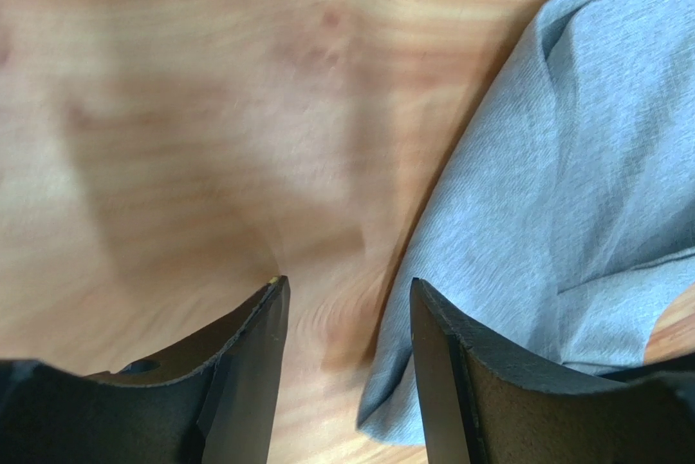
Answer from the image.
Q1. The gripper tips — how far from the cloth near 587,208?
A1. around 0.145 metres

